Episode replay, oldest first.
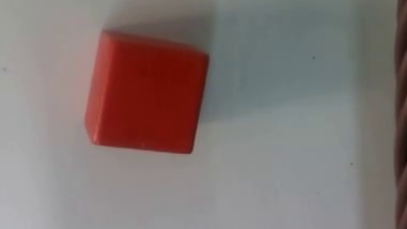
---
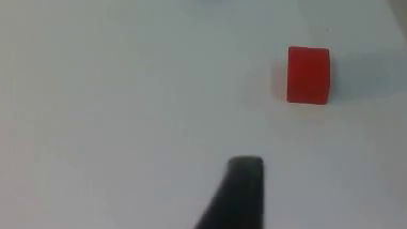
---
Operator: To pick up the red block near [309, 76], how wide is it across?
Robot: about 30 mm
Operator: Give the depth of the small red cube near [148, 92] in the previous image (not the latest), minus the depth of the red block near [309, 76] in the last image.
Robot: -267 mm
